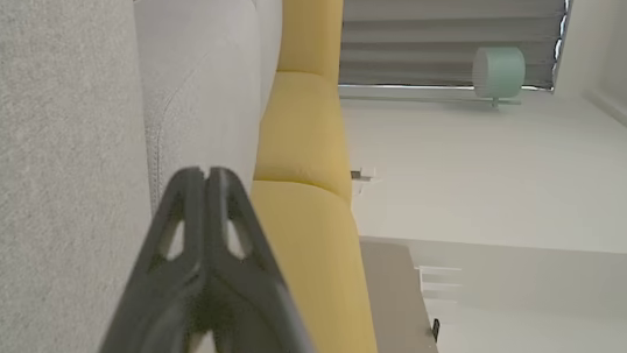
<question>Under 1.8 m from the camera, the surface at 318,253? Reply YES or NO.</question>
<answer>YES</answer>
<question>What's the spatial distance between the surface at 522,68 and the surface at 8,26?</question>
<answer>3.36 m</answer>
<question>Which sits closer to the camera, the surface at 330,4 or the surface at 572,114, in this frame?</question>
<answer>the surface at 330,4</answer>
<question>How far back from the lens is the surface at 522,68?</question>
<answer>3.27 m</answer>
